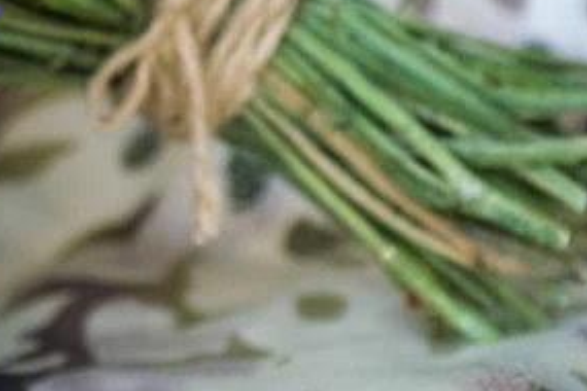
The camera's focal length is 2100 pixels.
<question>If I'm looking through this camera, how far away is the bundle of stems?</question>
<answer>The depth of the bundle of stems is 12.8 inches.</answer>
